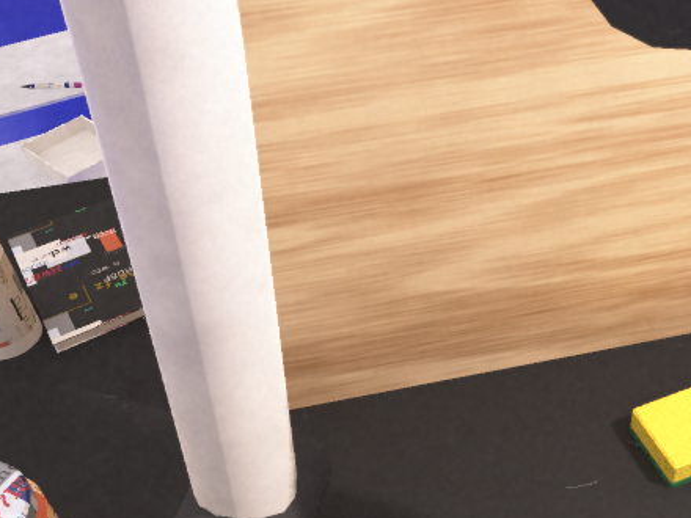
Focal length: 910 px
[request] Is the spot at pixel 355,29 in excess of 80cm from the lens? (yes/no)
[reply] no
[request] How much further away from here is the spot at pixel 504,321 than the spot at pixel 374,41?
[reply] 17.3cm
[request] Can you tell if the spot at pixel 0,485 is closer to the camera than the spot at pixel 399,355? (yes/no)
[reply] yes
